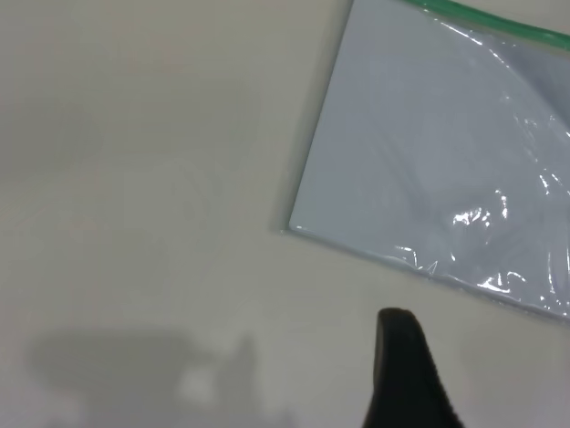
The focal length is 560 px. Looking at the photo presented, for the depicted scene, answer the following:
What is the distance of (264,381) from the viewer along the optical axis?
14.79 inches

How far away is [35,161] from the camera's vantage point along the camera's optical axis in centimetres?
37.6

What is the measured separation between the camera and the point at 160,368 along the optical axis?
0.363 metres

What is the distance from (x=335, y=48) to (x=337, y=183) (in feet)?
0.361

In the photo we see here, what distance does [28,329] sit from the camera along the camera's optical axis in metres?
0.352

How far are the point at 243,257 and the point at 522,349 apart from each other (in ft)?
0.727

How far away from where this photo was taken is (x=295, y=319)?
0.389 meters

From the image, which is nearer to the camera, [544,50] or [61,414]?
[61,414]

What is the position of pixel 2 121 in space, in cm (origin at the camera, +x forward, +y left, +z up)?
(37.6, 18.7, 6.1)

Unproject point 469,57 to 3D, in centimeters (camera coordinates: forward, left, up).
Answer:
(45.4, -14.9, 12.6)

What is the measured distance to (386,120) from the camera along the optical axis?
1.421 ft

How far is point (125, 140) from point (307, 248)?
0.149 m

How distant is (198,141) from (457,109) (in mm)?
206

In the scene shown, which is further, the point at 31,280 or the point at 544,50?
the point at 544,50

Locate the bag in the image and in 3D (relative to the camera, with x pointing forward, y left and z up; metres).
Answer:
(443, 152), at (0.437, -0.124, 0.048)

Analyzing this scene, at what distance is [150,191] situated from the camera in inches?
15.28

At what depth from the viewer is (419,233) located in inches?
16.53
